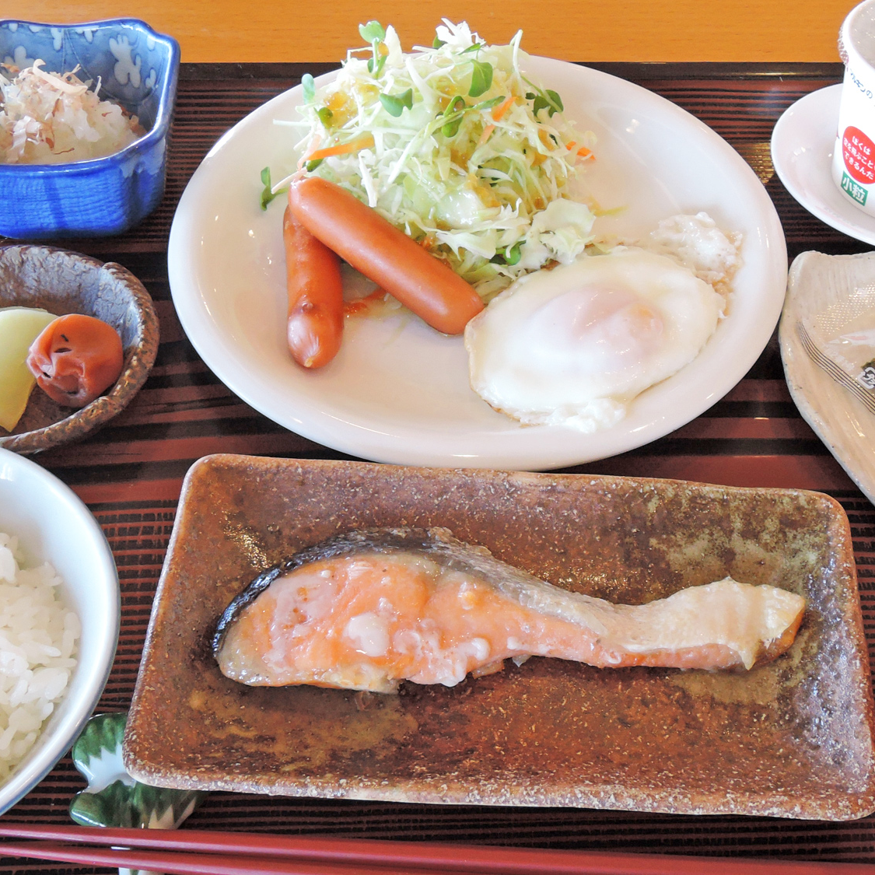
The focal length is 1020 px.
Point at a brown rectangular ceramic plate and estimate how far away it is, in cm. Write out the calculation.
Position in the image: (540, 698)
Opposite edges: (148, 635), (864, 666)
Span in the image = √((864 − 148)² + (666 − 635)²) = 717 px
Actual span ≈ 19.0 cm
Distance from the camera = focal length × actual span / span in the image = 1020 × 19.0 / 717 = 27.0 cm
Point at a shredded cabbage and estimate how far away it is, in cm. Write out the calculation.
Position in the image: (453, 153)
Opposite edges: (304, 78), (590, 240)
Span in the image = √((590 − 304)² + (240 − 78)²) = 329 px
Actual span ≈ 12.4 cm
Distance from the camera = focal length × actual span / span in the image = 1020 × 12.4 / 329 = 38.4 cm
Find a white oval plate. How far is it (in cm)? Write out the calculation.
Position in the image: (428, 366)
Opposite edges: (186, 329), (783, 250)
Span in the image = √((783 − 186)² + (329 − 250)²) = 602 px
Actual span ≈ 21.0 cm
Distance from the camera = focal length × actual span / span in the image = 1020 × 21.0 / 602 = 35.6 cm
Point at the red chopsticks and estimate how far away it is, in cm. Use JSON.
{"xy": [358, 855], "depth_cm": 22.5}
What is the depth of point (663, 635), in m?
0.270
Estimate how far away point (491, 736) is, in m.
0.266
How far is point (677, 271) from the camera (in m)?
0.367
